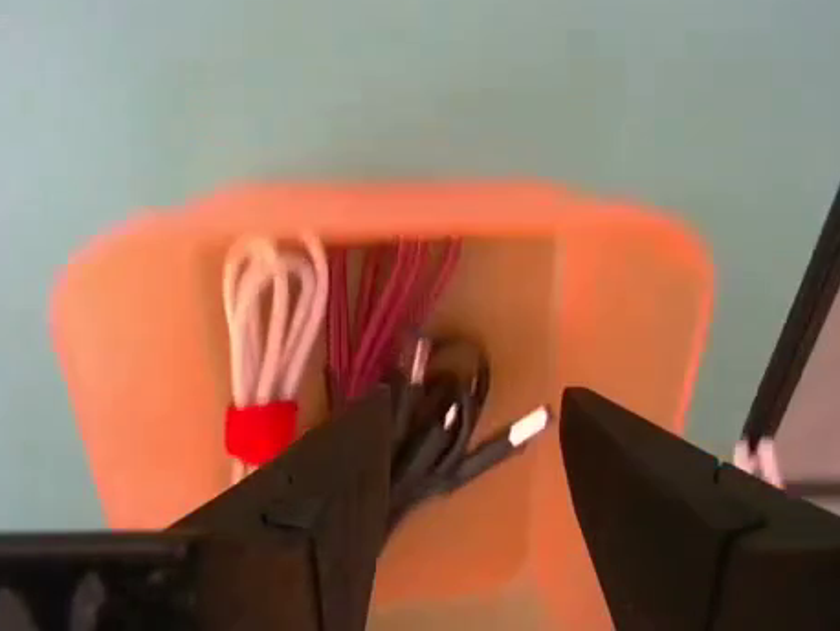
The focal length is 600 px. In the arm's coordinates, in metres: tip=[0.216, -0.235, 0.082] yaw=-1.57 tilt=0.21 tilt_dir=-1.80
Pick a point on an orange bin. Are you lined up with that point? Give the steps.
Orange bin: pixel (382, 263)
Going straight down, the gripper lands at: (405, 267)
Gap right in the image ≈ -0.007 m
Gap up in the image ≈ 0.001 m
Image right, in the arm's axes = (cos(yaw), sin(yaw)) = (cos(-1.57), sin(-1.57)) = (0.001, -1.000)
Image up, in the arm's axes = (-sin(yaw), cos(yaw)) = (1.000, 0.001)
Move = gap right × image right + gap up × image up = -0.007 × (0.001, -1.000) + 0.001 × (1.000, 0.001) = (0.001, 0.007) m
New position = tip + move = (0.216, -0.235) + (0.001, 0.007) = (0.217, -0.228) m
Distance to move = √(0.001² + 0.007²) = 0.007 m
Lined up (within 0.02 m)? 0.007 < 0.02, so yes
